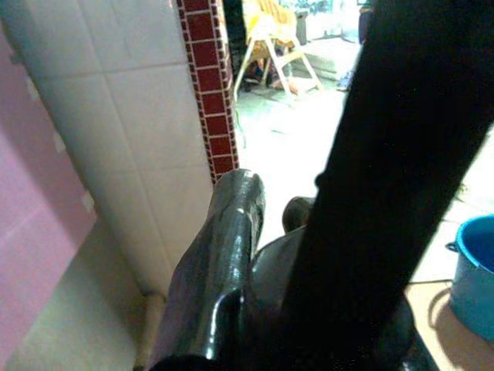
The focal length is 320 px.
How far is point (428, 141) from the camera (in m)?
0.04
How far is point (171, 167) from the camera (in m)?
0.77
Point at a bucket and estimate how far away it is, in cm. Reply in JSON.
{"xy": [475, 273], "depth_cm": 77.2}
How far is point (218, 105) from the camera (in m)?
0.67
